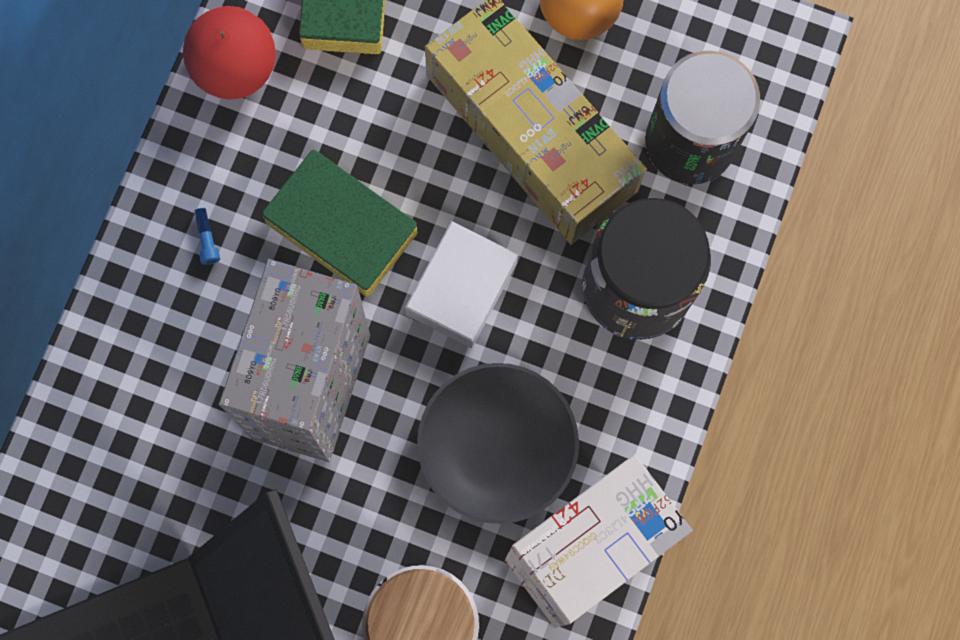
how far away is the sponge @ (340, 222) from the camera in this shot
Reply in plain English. By my estimate, the sponge @ (340, 222) is 4.1 ft from the camera.
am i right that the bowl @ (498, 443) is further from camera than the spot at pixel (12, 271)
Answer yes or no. No.
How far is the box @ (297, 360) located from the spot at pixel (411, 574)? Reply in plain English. Between the box @ (297, 360) and the spot at pixel (411, 574), the distance is 0.5 ft.
